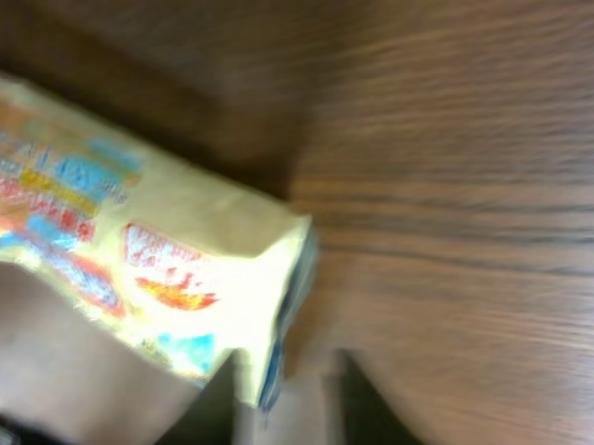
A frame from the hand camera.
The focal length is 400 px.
Query: What is the distance between the camera and the spot at (297, 88)? Answer in millimetres.
Result: Estimated at 120 mm.
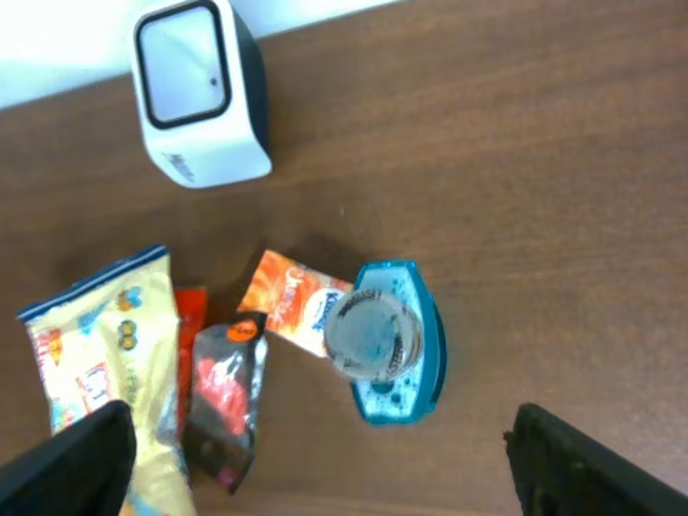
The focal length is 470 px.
Query: What is the distance between the camera and the spot at (308, 62)? Answer in millimetres.
Result: Estimated at 405 mm.
